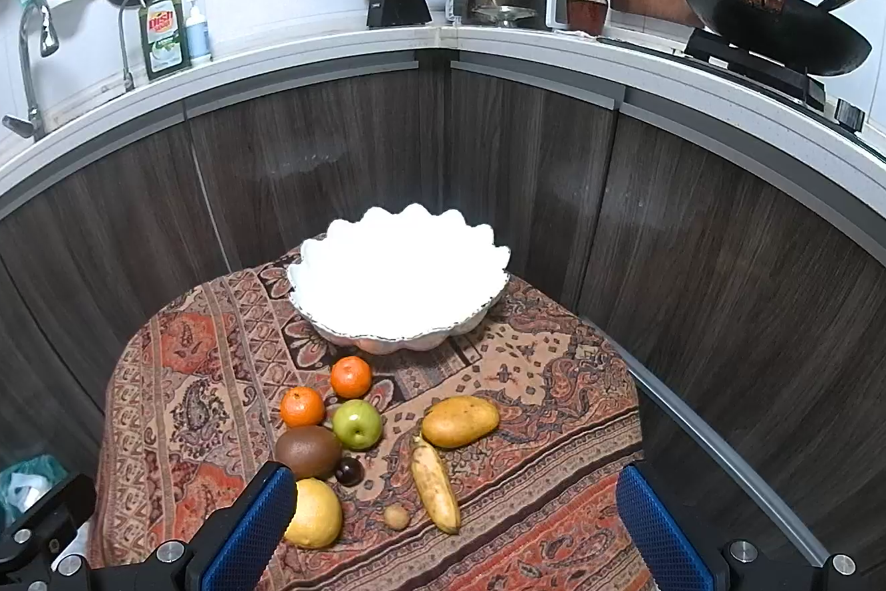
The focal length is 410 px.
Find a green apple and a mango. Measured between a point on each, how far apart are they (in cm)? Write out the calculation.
Green apple: at (357, 424), depth ≈ 37.5 cm
Mango: at (460, 420), depth ≈ 38.4 cm
Difference across the image ≈ 9.7 cm
Depth difference = 38.4 - 37.5 = 0.9 cm
Straight-line distance = √(difference across the image² + depth difference²) = √(9.7² + 0.9²) = 9.7 cm
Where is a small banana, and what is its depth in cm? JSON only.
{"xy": [435, 489], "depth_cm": 34.3}
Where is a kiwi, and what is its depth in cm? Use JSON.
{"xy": [308, 451], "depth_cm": 34.5}
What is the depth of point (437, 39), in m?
0.56
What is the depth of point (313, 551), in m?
0.32
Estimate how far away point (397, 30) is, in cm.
51.8
